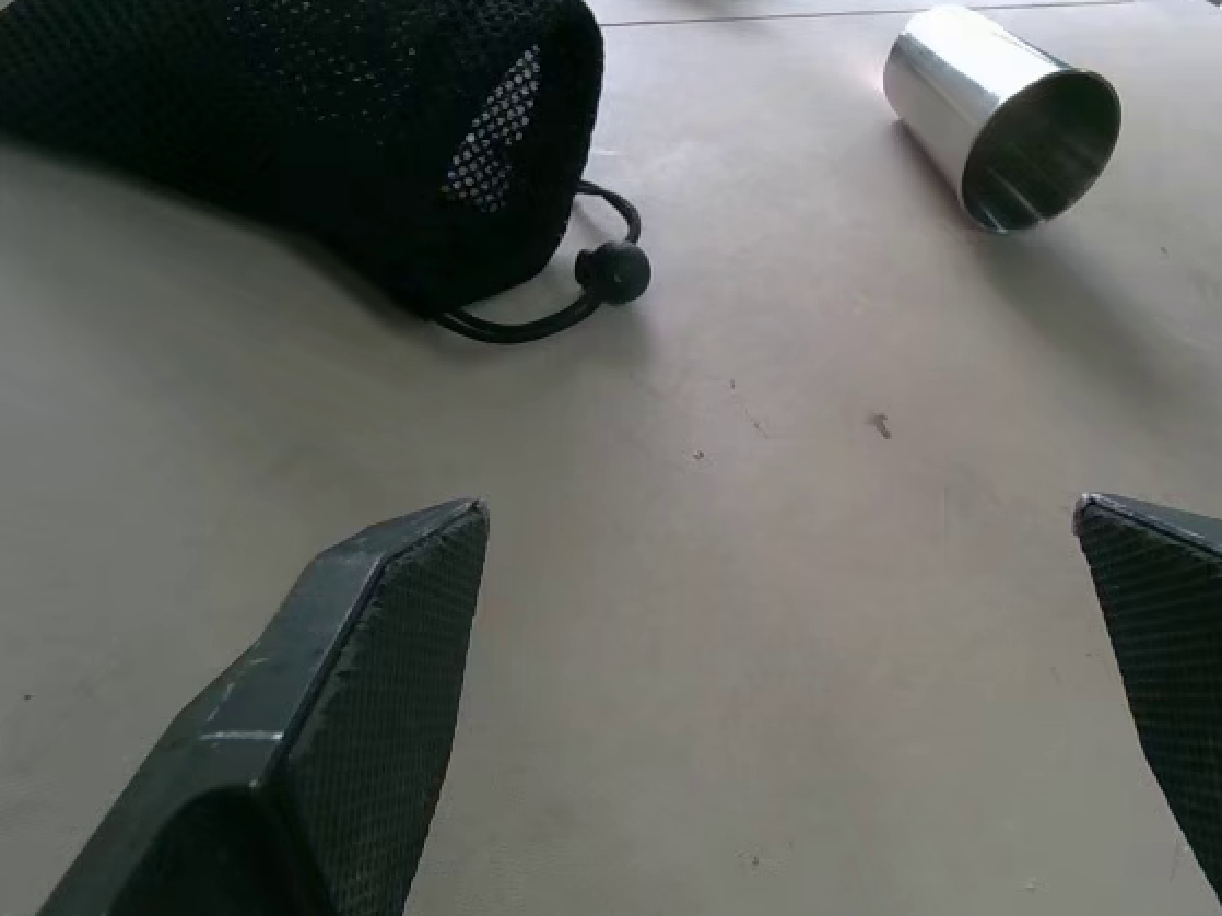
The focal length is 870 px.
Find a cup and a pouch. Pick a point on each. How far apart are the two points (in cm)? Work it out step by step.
Cup: at (1000, 119), depth ≈ 27.2 cm
Pouch: at (307, 95), depth ≈ 18.2 cm
Offset in the image plane ≈ 18.2 cm
Depth offset = 27.2 − 18.2 = 9.0 cm
Straight-line distance = √(offset in the image plane² + depth offset²) = √(18.2² + 9.0²) = 20.3 cm
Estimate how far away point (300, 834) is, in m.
0.057
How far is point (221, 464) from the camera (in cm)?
14.9
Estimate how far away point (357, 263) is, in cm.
19.6
